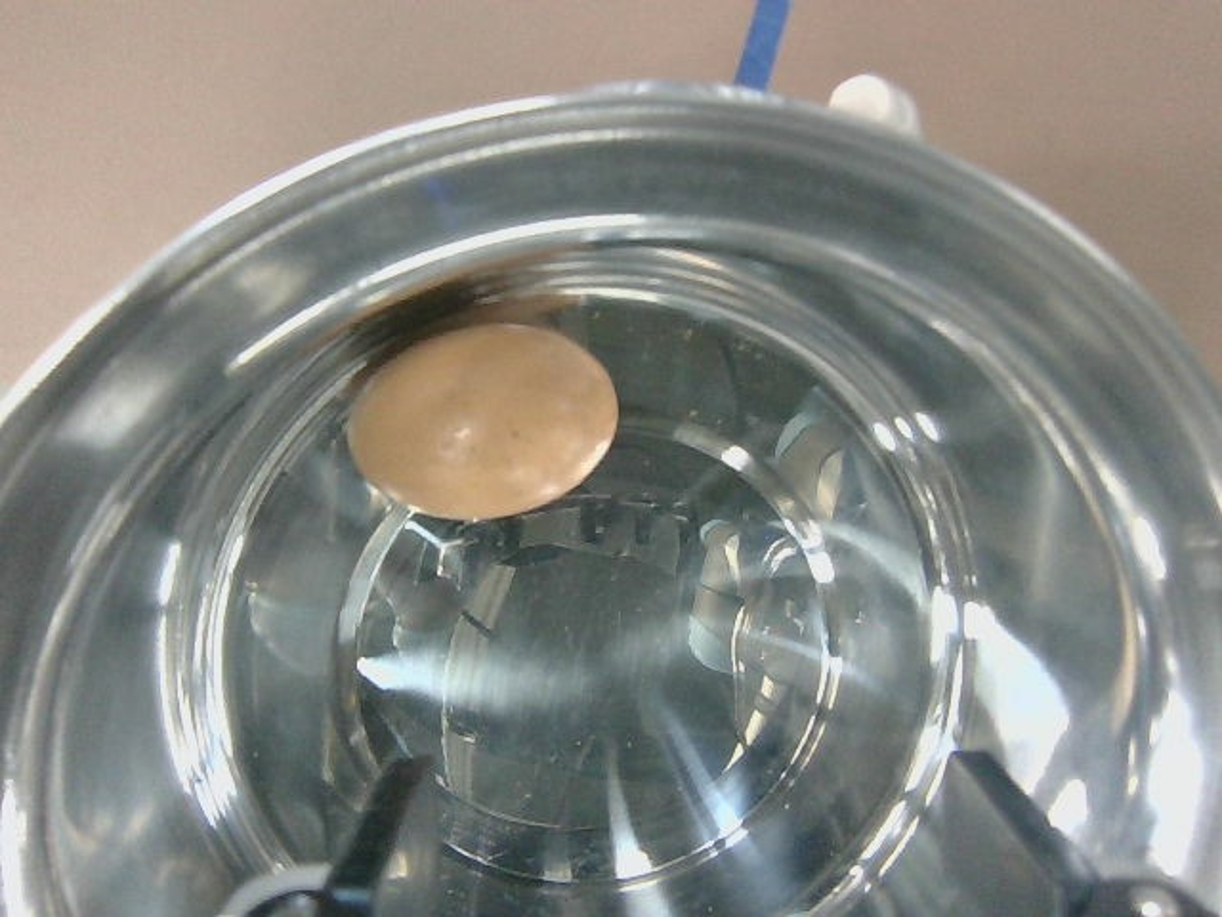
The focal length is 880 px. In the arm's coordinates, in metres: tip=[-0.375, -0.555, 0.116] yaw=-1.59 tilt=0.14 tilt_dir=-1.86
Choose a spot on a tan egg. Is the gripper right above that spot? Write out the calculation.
Tan egg: pixel (485, 421)
Where the gripper would land: (623, 638)
Error right in the image ≈ -0.033 m
Error up in the image ≈ 0.062 m
Image right, in the arm's axes = (cos(yaw), sin(yaw)) = (cos(-1.59), sin(-1.59)) = (-0.019, -1.000)
Image up, in the arm's axes = (-sin(yaw), cos(yaw)) = (1.000, -0.019)
Move = error right * image right + error up * image up = -0.033 * (-0.019, -1.000) + 0.062 * (1.000, -0.019) = (0.063, 0.032) m
Goal = tip + move = (-0.375, -0.555) + (0.063, 0.032) = (-0.312, -0.523) m
Length of the move = sqrt(0.063^2 + 0.032^2) = 0.071 m
Lined up (within 0.02 m)? 0.071 >= 0.02, so no
